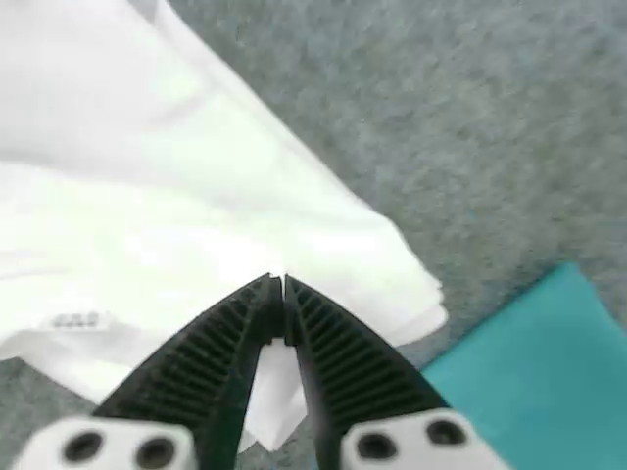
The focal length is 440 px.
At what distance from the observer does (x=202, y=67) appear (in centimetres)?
14.6

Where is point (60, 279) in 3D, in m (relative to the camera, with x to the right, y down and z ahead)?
(-0.082, 0.016, 0.148)

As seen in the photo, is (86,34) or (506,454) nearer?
(86,34)

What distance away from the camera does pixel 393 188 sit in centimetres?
16.9

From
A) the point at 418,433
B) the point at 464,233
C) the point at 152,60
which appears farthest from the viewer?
the point at 464,233

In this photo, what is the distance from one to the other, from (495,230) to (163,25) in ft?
0.467

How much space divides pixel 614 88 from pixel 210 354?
0.174 metres

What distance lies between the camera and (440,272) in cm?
18.0

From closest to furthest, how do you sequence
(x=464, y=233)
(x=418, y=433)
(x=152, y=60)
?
(x=418, y=433), (x=152, y=60), (x=464, y=233)

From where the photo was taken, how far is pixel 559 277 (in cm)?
17.4

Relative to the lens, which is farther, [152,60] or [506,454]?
[506,454]

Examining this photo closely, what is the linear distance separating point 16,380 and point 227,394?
0.427 feet

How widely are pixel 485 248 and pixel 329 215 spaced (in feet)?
0.229

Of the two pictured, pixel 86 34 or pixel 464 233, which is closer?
pixel 86 34

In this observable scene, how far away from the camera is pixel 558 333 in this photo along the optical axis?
178 millimetres

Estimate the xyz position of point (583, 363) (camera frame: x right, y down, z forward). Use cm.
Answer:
(11.2, 5.4, 18.1)

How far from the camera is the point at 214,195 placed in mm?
150

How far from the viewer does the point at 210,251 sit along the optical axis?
15.3cm

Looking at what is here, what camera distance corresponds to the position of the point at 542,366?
0.181 m

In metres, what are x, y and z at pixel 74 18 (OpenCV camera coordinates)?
(-0.072, -0.065, 0.138)

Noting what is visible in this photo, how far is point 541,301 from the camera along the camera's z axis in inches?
6.90

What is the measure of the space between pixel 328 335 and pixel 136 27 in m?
0.111

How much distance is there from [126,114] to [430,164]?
107mm
